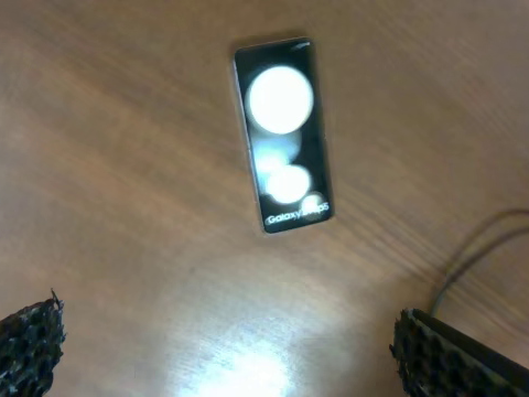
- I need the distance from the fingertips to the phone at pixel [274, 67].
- 265mm
